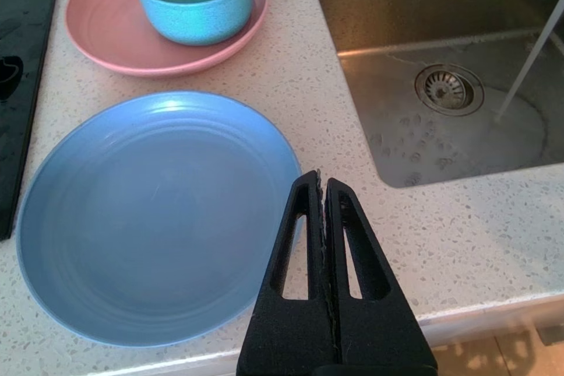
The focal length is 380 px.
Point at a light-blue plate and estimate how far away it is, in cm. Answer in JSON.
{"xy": [158, 215], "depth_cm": 29.5}
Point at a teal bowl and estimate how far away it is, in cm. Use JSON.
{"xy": [194, 11], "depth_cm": 33.3}
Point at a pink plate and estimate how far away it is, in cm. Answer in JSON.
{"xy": [112, 34], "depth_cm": 38.7}
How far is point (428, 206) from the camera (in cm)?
30.1
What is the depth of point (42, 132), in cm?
33.8
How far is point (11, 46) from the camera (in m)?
0.380
